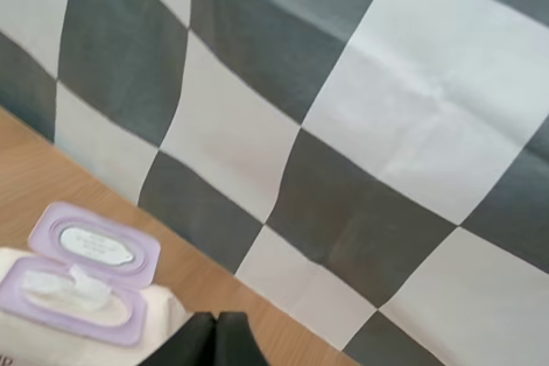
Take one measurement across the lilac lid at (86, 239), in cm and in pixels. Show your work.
Real span ~ 10.9 cm
Opposite edges: (38, 222), (155, 265)
Span in the image = sqrt((155 - 38)**2 + (265 - 222)**2) = 125 px
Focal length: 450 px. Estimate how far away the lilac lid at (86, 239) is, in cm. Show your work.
Distance = focal length * real span / span in the image = 450 * 10.9 / 125 = 39.2 cm
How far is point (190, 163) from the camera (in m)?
0.530
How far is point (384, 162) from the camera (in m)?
0.378
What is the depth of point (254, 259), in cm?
53.6
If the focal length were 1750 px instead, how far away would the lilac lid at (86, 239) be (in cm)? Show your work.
Distance = focal length * real span / span in the image = 1750 * 10.9 / 125 = 152.6 cm
